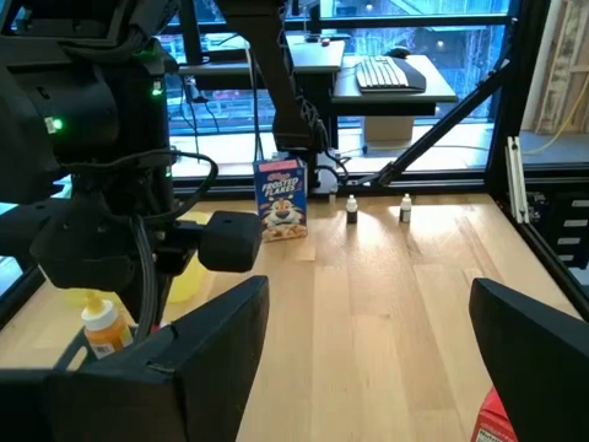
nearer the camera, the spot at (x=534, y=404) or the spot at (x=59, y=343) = spot at (x=534, y=404)
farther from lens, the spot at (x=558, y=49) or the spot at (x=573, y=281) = spot at (x=558, y=49)
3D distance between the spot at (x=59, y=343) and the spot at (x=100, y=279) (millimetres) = 314
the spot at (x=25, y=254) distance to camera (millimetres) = 294
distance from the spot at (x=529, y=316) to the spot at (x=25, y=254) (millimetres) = 320
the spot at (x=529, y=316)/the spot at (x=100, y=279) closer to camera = spot at (x=529, y=316)
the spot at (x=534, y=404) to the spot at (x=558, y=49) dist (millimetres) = 3793
